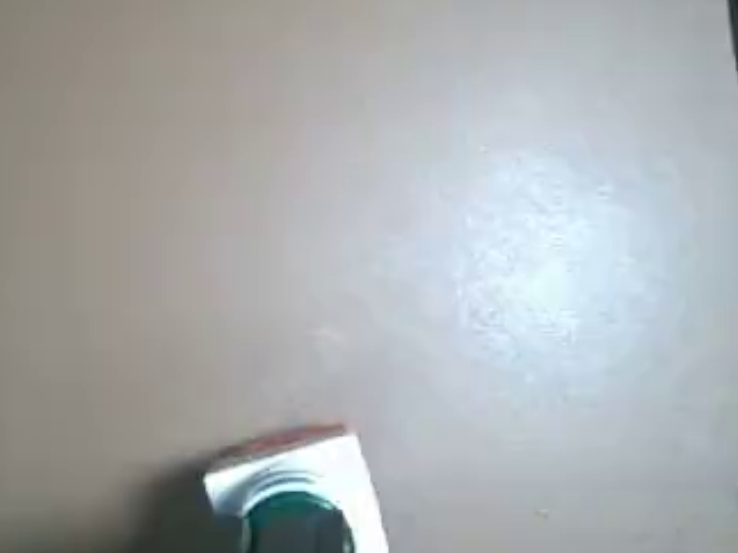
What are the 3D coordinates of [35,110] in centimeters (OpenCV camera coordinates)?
(-9.5, -4.7, 24.6)

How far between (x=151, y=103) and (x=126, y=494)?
0.364 feet

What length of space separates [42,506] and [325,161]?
12.7 cm

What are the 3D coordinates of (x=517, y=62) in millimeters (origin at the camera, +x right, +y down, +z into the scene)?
(41, -60, 251)

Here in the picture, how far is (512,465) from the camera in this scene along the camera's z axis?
24.9cm

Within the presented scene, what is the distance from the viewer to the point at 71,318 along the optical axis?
0.806ft

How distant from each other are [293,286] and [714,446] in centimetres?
12.5

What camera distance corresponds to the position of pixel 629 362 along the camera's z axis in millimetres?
251

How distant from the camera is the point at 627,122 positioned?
0.252 meters

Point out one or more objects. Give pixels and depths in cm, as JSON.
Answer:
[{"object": "green button", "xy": [311, 478], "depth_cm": 20.3}]

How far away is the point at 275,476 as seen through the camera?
201mm

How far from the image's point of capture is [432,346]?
249 millimetres

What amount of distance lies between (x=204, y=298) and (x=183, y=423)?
36 millimetres

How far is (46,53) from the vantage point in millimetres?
247

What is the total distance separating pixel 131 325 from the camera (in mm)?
246
